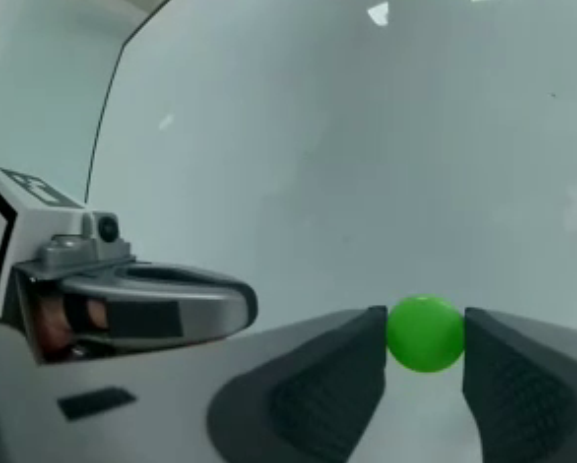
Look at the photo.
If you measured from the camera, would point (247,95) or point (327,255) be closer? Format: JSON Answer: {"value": "point (327,255)"}
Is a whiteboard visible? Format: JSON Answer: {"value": true}
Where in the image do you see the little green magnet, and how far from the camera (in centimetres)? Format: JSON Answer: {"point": [424, 331], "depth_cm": 10.5}
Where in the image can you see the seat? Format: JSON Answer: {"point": null}
